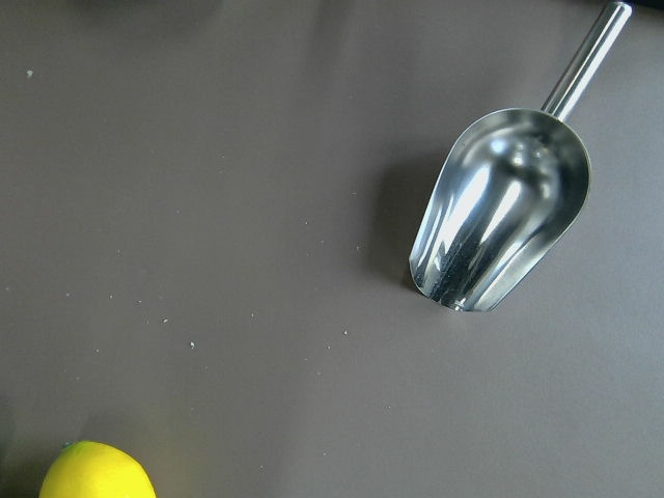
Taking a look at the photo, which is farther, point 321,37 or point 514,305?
point 321,37

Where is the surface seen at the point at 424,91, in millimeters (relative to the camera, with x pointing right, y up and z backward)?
(73, 124, -383)

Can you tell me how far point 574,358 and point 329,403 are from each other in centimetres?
18.4

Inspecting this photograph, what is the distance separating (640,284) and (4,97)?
518mm

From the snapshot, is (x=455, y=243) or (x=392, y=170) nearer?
(x=455, y=243)

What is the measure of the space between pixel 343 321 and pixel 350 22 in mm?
241

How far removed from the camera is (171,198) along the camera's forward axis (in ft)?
1.22

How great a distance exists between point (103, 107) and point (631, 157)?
0.42m

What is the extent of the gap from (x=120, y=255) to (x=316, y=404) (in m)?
0.19

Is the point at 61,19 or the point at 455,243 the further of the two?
the point at 61,19

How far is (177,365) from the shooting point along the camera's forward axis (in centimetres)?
35.5

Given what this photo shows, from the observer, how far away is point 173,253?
14.40 inches

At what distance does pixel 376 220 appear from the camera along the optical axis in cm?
36.9

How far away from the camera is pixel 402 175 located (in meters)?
0.37

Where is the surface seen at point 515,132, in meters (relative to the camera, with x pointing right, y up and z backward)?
(0.129, 0.082, -0.342)

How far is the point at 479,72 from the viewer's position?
0.39 m

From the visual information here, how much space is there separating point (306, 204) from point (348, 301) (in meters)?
0.08

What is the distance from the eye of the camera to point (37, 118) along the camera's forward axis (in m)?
0.38

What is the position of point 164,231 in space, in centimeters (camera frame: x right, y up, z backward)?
(-12.9, 1.2, -36.8)

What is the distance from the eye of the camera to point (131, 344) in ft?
1.17

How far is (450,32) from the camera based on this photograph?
39.0 cm
